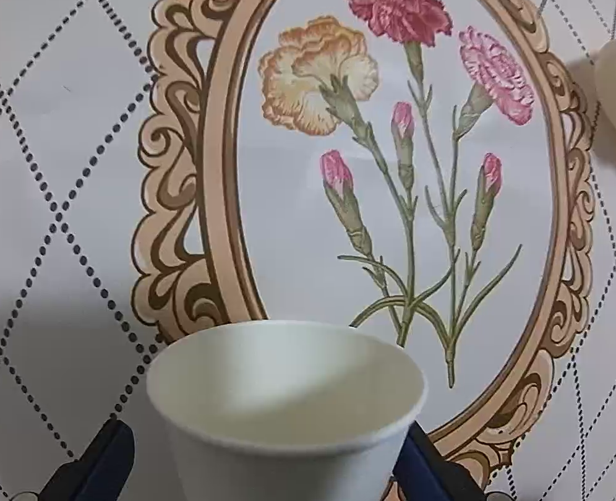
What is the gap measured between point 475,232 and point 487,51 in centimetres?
9.1

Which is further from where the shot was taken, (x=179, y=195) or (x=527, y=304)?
(x=527, y=304)

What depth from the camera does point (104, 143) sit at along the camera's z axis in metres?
0.124

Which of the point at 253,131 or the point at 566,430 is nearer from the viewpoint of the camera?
the point at 253,131

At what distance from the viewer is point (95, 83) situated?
0.123 metres

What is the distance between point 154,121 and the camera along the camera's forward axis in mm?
128

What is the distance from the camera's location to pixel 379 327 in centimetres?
14.3

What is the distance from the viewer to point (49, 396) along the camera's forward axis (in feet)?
0.396

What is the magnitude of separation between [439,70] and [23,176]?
176 mm

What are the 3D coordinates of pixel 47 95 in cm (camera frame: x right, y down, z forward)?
(-10.1, -6.9, 11.9)

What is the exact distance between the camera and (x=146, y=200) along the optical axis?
12.8cm

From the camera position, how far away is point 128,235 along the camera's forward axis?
127 millimetres

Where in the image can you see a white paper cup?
(288,456)

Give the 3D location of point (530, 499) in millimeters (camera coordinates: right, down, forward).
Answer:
(145, 141, 166)

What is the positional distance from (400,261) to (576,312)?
0.112 metres

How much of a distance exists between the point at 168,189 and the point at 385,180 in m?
0.080

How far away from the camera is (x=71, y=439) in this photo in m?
0.122
